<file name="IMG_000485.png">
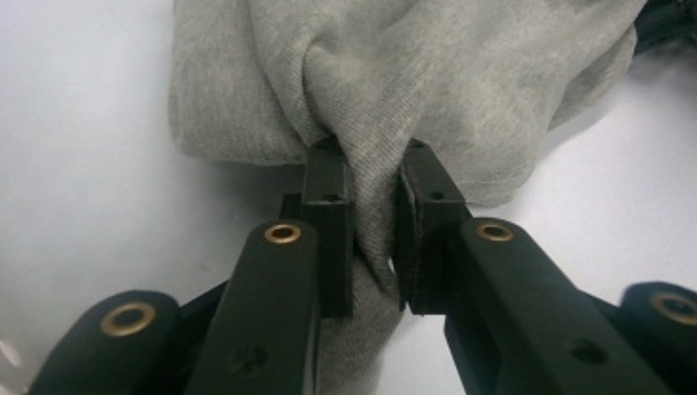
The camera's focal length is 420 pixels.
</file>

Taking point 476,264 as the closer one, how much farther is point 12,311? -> about 58mm
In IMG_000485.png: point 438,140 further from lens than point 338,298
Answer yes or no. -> yes
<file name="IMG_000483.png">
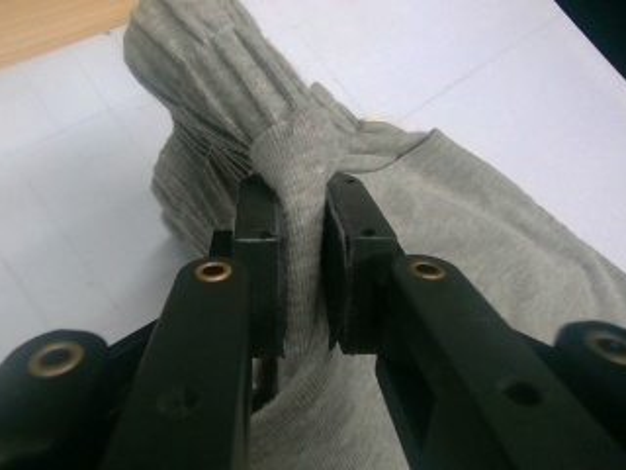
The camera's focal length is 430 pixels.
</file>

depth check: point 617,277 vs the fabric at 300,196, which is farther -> point 617,277
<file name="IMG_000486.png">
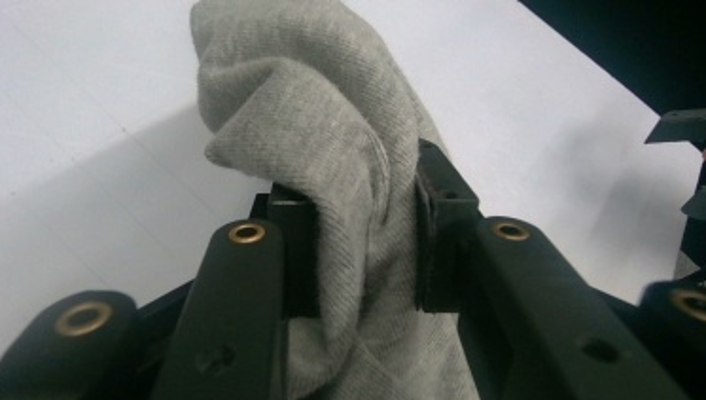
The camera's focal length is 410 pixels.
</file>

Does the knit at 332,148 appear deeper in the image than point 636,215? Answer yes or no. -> no
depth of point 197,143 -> about 233mm
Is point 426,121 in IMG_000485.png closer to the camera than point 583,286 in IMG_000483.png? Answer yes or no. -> yes
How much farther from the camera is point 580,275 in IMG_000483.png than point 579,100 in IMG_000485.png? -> 91mm
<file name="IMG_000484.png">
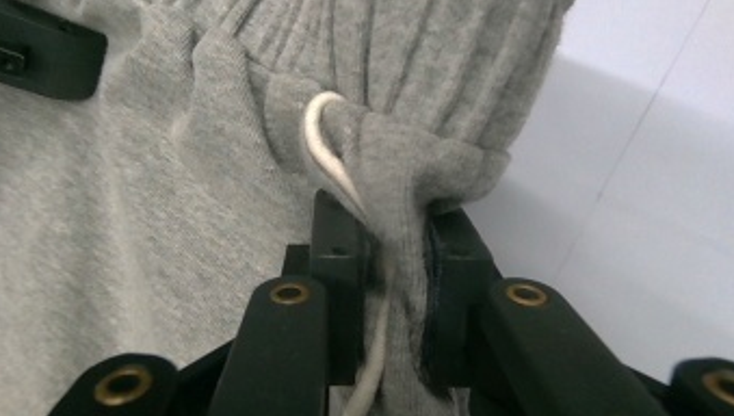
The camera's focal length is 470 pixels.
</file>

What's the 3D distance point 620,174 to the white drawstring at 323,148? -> about 120mm
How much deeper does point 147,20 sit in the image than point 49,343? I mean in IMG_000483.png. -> about 39mm
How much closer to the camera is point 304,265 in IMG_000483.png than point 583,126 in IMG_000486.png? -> 285mm
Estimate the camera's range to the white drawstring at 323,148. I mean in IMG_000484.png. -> about 92mm
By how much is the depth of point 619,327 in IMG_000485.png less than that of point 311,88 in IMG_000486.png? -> 24mm
